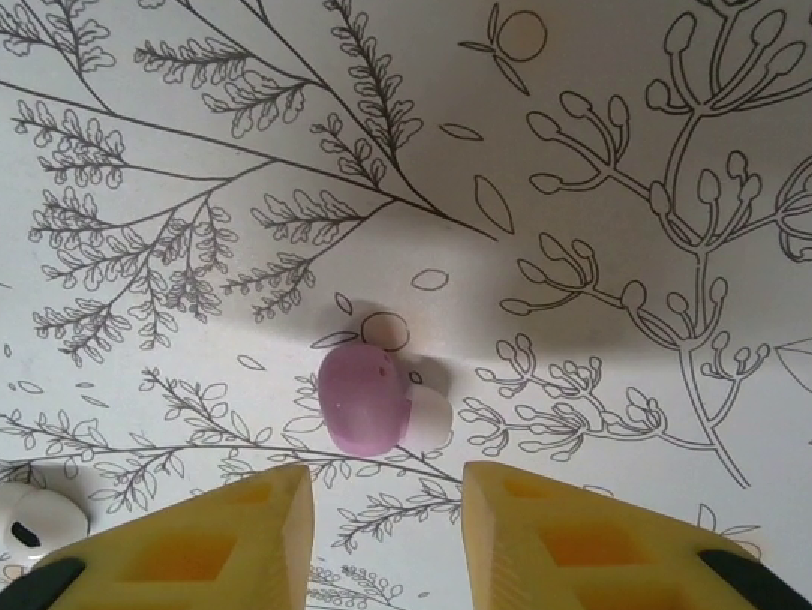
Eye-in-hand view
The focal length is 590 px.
the white earbud at (35, 519) L-R distance from jaws: 0.079 meters left.
the pink earbud at (358, 394) L-R distance from jaws: 0.005 meters left.
fingertip plane to the pink earbud at (358, 394): 0.015 meters.
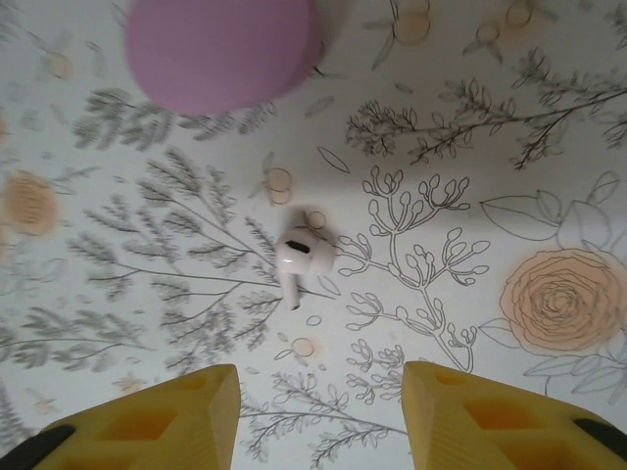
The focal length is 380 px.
the closed pink pebble-like case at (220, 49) L-R distance from jaws: 0.028 meters left.
fingertip plane to the closed pink pebble-like case: 0.051 meters.
